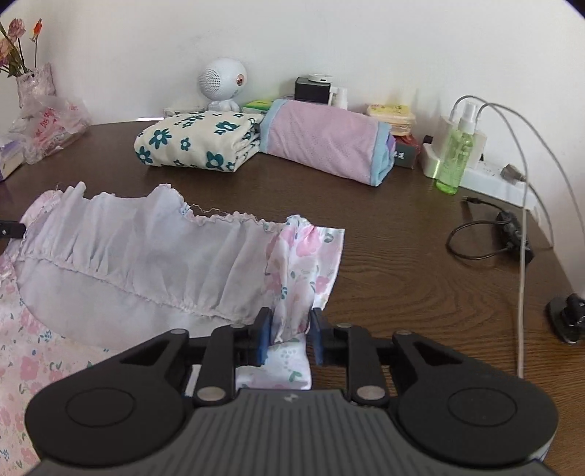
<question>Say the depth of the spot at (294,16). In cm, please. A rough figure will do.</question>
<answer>33</answer>
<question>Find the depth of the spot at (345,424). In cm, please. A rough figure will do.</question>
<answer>5</answer>
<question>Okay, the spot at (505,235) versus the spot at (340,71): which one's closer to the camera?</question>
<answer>spot at (505,235)</answer>
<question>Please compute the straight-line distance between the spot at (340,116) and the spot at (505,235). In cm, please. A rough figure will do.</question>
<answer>25</answer>
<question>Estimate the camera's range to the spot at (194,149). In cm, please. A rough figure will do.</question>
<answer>29</answer>
